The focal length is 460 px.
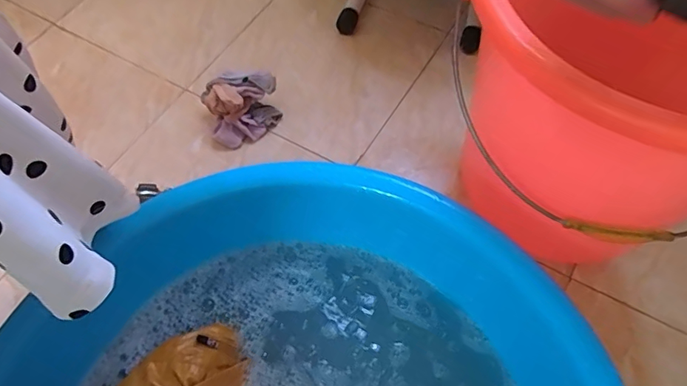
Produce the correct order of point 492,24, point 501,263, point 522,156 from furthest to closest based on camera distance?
point 522,156 > point 501,263 > point 492,24

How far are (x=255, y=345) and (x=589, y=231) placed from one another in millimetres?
328

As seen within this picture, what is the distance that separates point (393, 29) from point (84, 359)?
63.3cm

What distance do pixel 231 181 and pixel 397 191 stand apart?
6.12 inches

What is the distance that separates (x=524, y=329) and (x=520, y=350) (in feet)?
0.10

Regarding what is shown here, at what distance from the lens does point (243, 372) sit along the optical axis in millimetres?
432

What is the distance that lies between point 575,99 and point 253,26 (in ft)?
2.00

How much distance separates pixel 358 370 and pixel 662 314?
35.4 cm

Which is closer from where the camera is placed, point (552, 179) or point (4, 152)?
point (4, 152)

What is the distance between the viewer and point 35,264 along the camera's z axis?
25.7 cm

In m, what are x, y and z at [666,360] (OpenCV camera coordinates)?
(0.344, 0.178, 0.489)

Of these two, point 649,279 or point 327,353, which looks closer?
point 327,353

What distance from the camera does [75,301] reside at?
284mm

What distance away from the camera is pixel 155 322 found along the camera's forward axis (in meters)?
0.46

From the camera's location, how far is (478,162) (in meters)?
0.51

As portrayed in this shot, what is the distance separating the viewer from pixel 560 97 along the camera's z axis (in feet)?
1.01

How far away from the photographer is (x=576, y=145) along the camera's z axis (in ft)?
1.23

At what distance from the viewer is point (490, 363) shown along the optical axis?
0.42m

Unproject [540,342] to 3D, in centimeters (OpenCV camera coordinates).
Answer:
(16.1, 12.2, 37.5)

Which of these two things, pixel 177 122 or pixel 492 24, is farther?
pixel 177 122

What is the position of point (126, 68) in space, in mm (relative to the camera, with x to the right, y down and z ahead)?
(-349, -199, 751)

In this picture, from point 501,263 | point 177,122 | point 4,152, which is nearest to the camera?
point 4,152

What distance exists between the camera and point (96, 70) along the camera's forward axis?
745 millimetres
